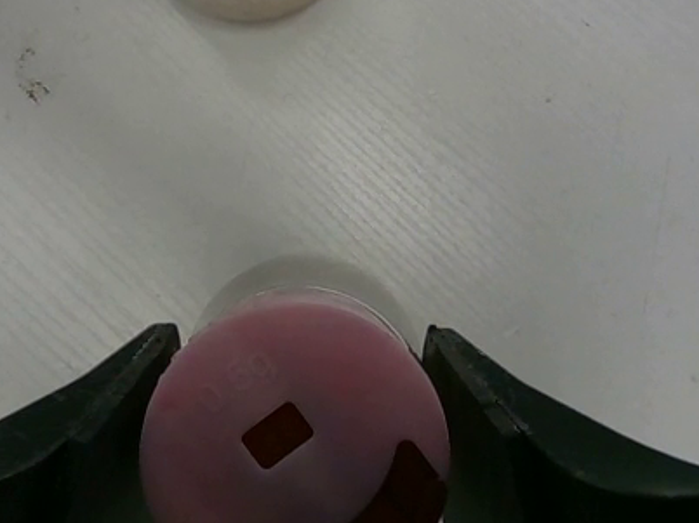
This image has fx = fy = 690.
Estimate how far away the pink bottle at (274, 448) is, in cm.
10.1
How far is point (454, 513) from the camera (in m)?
0.116
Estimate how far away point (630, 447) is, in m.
0.081
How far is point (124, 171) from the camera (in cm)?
20.6
